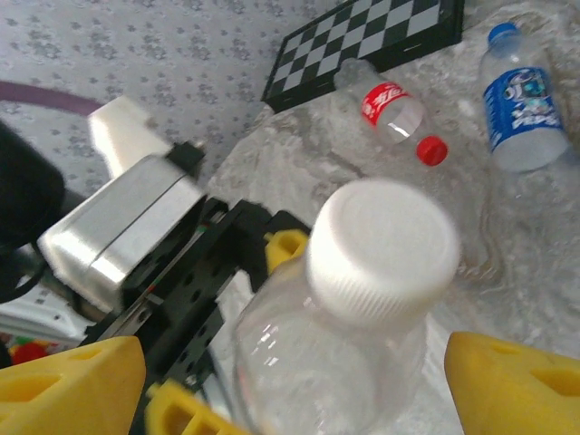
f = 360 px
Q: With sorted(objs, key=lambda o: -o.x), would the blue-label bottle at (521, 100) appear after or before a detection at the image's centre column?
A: before
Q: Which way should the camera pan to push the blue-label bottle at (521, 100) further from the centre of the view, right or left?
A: left
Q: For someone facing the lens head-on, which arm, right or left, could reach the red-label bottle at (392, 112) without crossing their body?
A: left
